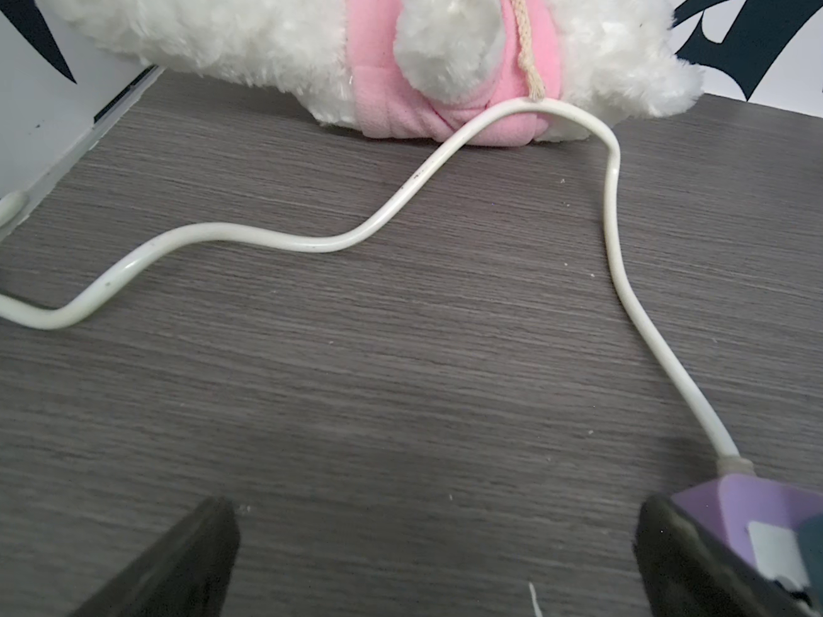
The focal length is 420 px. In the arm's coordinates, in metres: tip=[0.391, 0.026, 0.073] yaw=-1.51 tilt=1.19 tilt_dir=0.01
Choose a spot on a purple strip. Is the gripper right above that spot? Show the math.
Purple strip: at (742, 507)
Going straight down, the gripper lands at: (404, 568)
Gap right in the picture ~ 0.105 m
Gap up in the picture ~ 0.014 m
Picture right, in the arm's axes = (cos(yaw), sin(yaw)) = (cos(-1.51), sin(-1.51)) = (0.061, -0.998)
Picture up, in the arm's axes = (-sin(yaw), cos(yaw)) = (0.998, 0.061)
Move = gap right * picture right + gap up * picture up = 0.105 * (0.061, -0.998) + 0.014 * (0.998, 0.061) = (0.020, -0.104) m
New position = tip + move = (0.391, 0.026) + (0.020, -0.104) = (0.411, -0.078) m
Distance to move = sqrt(0.020**2 + (-0.104)**2) = 0.106 m
Lined up (within 0.02 m)? 0.106 >= 0.02, so no
